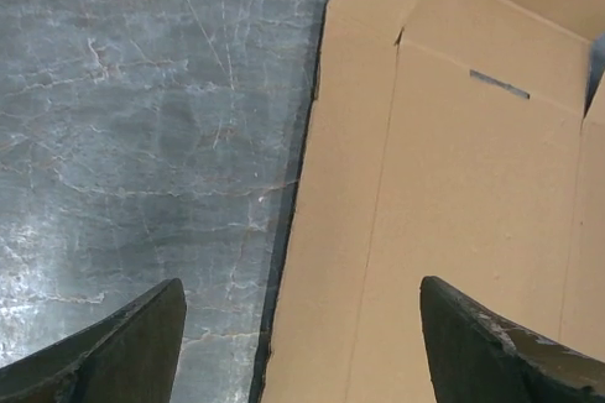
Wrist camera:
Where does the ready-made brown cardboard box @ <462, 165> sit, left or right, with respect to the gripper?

right

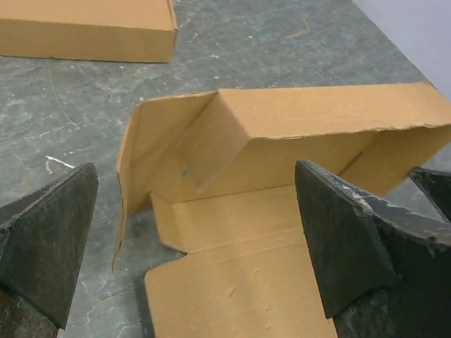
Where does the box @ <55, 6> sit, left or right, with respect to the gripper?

left

